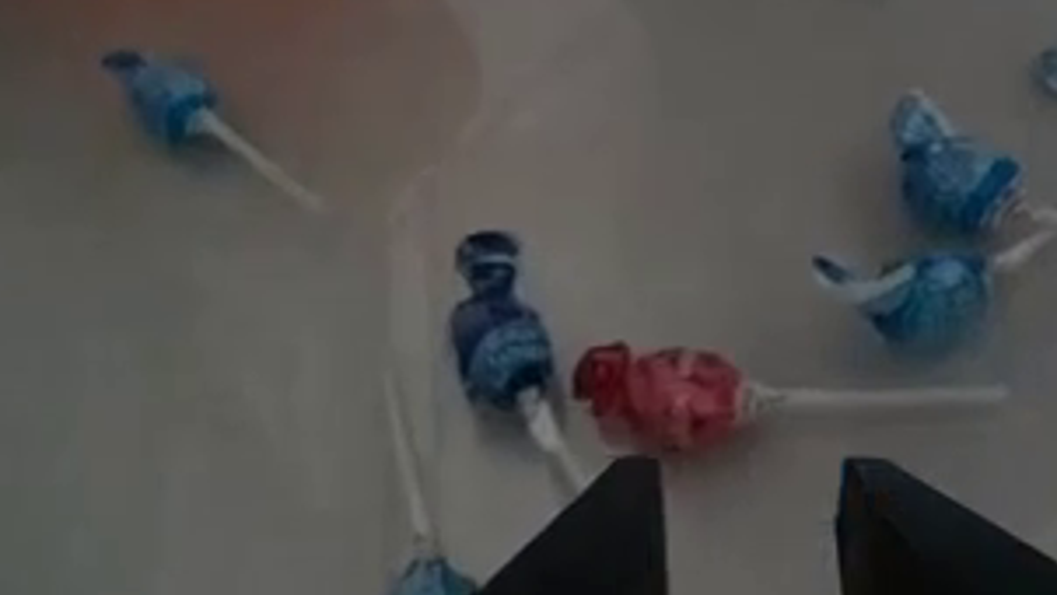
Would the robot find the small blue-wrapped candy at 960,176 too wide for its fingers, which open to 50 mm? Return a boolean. False
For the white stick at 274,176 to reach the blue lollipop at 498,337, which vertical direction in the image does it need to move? Down.
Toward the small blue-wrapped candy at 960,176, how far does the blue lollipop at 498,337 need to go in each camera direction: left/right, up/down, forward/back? Right 96 mm, up 34 mm, forward 17 mm.
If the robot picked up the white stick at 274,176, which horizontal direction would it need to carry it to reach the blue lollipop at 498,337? Right.
